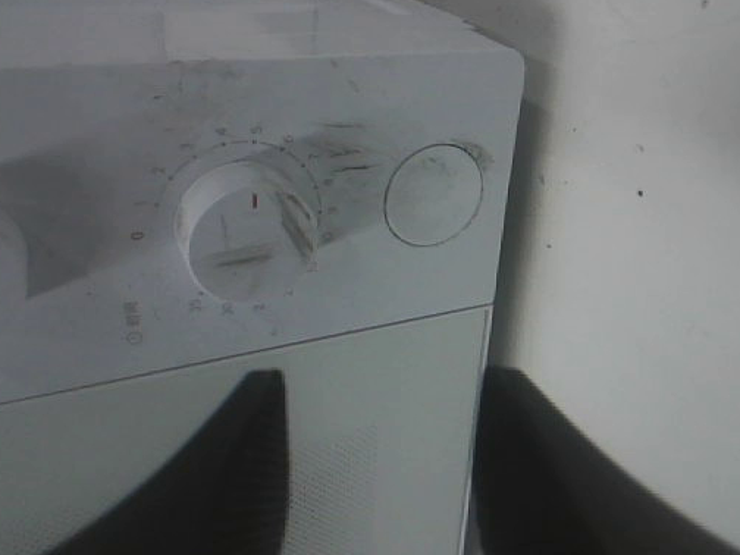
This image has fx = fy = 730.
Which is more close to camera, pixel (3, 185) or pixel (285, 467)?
pixel (285, 467)
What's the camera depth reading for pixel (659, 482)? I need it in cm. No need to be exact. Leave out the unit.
23
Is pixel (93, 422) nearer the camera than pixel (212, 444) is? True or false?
False
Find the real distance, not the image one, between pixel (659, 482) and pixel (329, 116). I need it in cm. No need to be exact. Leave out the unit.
15
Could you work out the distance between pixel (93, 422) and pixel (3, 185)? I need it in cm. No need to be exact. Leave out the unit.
8
